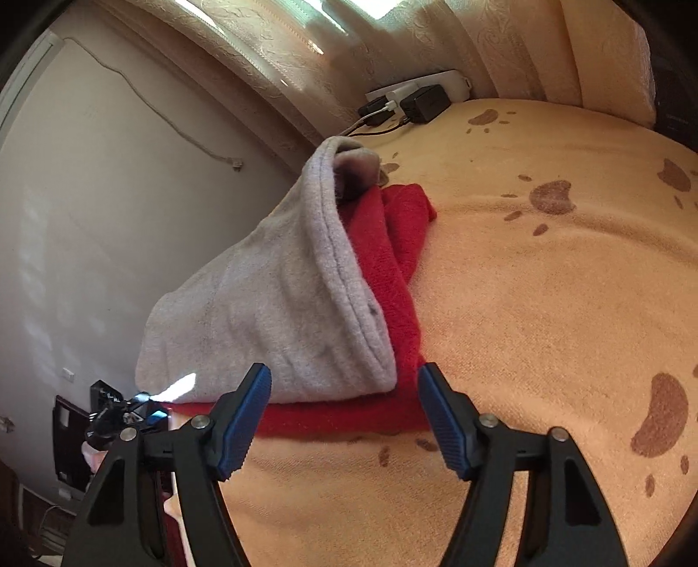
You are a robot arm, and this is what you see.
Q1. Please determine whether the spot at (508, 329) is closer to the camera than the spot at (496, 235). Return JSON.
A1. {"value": true}

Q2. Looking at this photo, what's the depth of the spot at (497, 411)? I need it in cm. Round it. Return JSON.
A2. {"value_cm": 10}

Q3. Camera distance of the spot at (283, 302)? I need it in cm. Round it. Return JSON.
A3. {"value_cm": 18}

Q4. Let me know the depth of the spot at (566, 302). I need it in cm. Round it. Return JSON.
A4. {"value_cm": 10}

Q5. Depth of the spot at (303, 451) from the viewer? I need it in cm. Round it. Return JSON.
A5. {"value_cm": 15}

